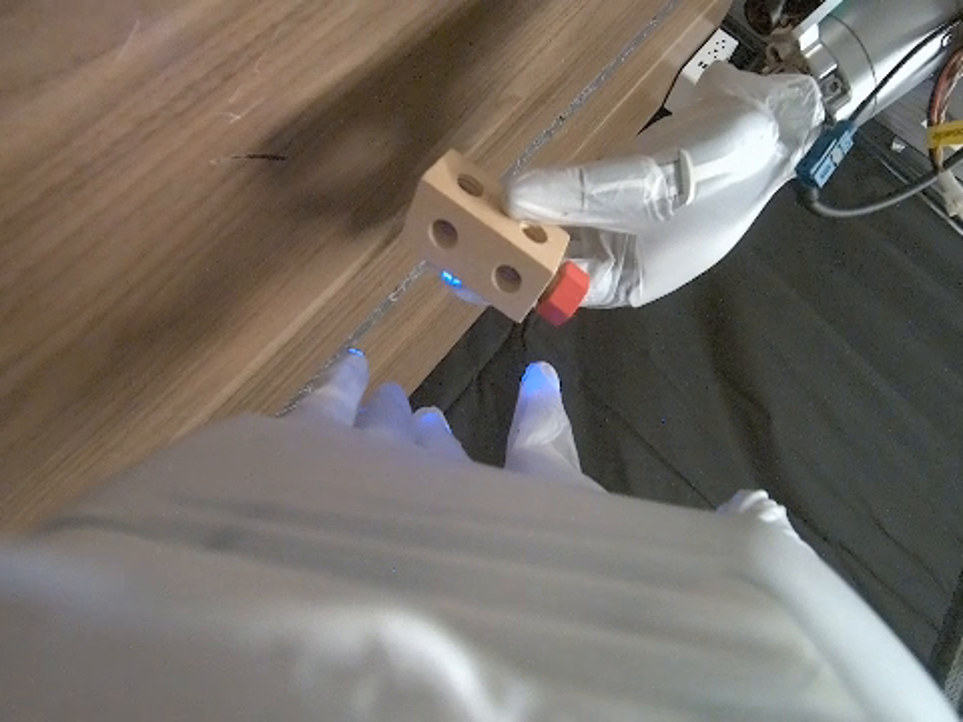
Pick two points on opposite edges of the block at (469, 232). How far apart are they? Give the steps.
Physical size ≈ 6.6 cm
Opposite edges: (415, 190), (544, 289)
Size in the image = √((544 − 415)² + (289 − 190)²) = 163 px
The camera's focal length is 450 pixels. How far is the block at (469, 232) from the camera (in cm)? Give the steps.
Distance = focal length × physical size / size in the image = 450 × 6.6 / 163 = 18.2 cm
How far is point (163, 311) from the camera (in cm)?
21.0
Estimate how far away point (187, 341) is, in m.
0.234
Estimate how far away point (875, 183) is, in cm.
87.9
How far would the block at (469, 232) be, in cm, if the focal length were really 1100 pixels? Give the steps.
Distance = focal length × physical size / size in the image = 1100 × 6.6 / 163 = 44.5 cm
